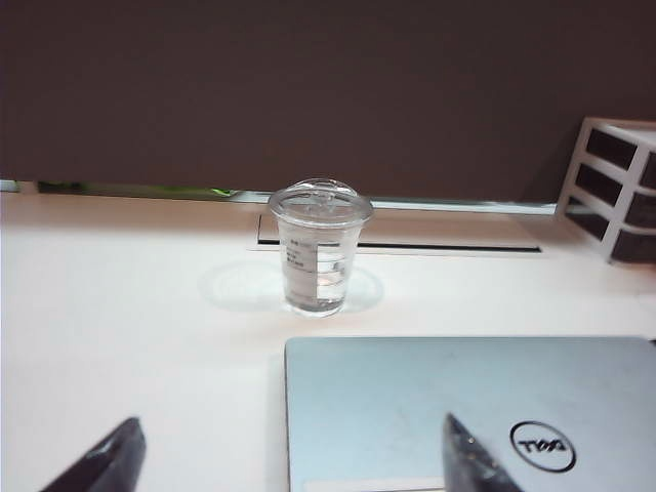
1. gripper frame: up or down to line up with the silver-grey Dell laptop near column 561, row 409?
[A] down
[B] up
[A] down
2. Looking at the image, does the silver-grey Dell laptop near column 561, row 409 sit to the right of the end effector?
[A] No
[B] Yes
[B] Yes
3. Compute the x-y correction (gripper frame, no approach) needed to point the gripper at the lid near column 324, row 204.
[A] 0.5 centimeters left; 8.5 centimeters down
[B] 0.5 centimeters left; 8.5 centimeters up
[A] 0.5 centimeters left; 8.5 centimeters down
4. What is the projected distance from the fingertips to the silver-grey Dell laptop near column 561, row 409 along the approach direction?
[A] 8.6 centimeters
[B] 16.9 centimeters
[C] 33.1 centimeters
[B] 16.9 centimeters
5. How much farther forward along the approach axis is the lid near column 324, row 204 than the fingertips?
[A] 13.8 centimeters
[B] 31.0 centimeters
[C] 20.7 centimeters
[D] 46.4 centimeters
[B] 31.0 centimeters
